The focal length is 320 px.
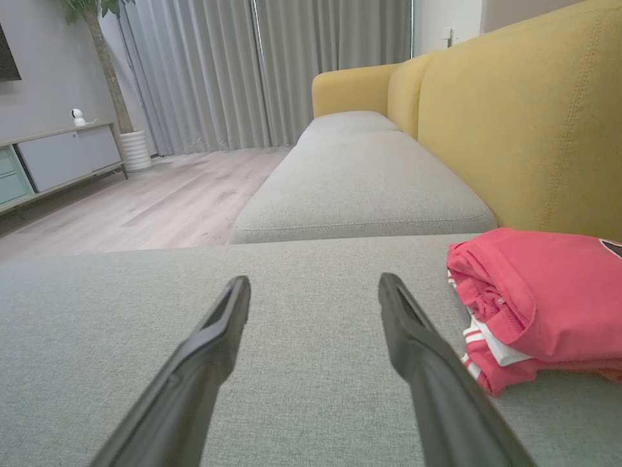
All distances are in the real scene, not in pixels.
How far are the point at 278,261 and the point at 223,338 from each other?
0.33 m

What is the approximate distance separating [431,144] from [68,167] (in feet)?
8.06

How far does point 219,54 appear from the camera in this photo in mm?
3468

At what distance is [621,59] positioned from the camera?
0.43 meters

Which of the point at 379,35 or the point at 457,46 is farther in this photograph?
the point at 379,35

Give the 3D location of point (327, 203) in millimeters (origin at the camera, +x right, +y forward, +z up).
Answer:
(35, 679, 61)

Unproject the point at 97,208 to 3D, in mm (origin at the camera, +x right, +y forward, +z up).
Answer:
(-1442, 2150, 168)

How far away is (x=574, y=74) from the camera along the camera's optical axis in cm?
46.8

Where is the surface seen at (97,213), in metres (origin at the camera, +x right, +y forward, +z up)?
(-1.368, 2.036, 0.126)

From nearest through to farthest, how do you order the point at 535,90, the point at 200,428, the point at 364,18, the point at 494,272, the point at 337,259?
1. the point at 200,428
2. the point at 494,272
3. the point at 337,259
4. the point at 535,90
5. the point at 364,18

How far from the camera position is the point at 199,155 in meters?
3.69

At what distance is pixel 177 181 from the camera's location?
2.63 metres

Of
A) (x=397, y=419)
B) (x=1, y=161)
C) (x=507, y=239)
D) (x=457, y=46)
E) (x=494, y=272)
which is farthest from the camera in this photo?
(x=1, y=161)

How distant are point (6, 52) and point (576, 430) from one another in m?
3.24

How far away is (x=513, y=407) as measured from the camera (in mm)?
201

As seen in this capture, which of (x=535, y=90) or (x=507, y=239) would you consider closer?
(x=507, y=239)

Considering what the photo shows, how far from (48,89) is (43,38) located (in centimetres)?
40.1

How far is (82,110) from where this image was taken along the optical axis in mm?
2843

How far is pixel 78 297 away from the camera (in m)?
0.38

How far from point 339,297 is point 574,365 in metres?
0.19

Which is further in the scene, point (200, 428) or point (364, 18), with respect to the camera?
point (364, 18)

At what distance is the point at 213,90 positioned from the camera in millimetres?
3619

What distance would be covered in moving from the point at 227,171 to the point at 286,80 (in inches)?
54.56
